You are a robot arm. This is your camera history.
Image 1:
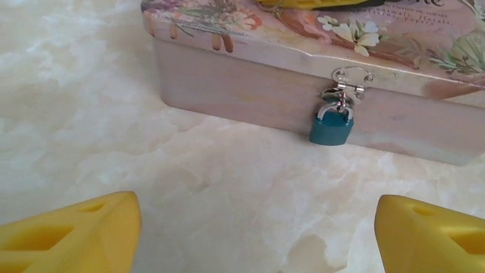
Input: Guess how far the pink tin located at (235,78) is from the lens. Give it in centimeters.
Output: 19.7 centimetres
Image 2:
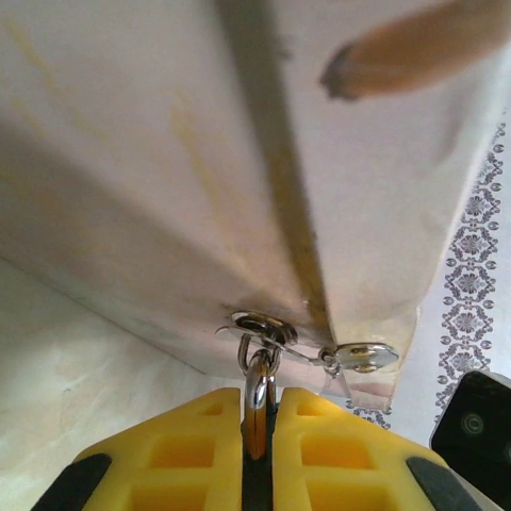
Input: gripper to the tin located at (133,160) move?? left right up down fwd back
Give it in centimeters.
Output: Left by 1.7 centimetres, up by 5.9 centimetres, back by 1.3 centimetres
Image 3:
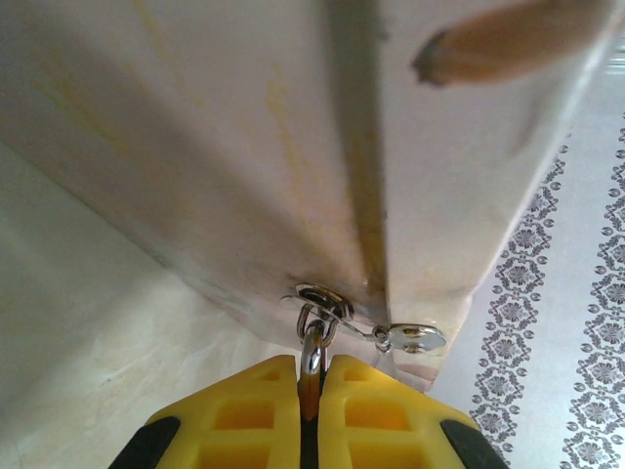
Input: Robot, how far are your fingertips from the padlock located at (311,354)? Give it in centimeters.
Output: 1.5 centimetres
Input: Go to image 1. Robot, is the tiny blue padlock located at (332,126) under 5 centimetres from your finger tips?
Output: Nope
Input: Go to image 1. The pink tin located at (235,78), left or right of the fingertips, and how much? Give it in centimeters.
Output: Left by 1.4 centimetres
